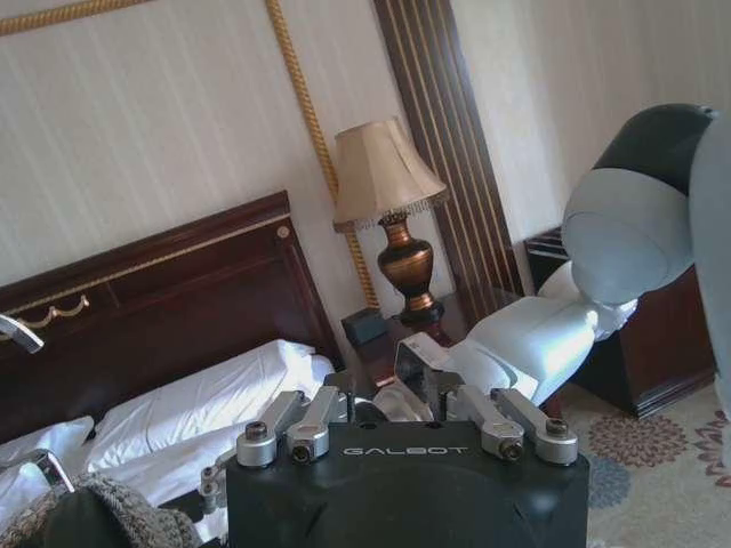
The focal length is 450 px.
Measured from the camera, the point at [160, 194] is 1.659 meters away.
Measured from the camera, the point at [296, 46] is 1.690 meters away.
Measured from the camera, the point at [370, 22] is 1.740 meters away.
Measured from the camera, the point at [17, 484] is 1.319 meters away.
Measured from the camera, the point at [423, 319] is 1.683 meters away.
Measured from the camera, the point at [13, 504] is 1.274 meters away.
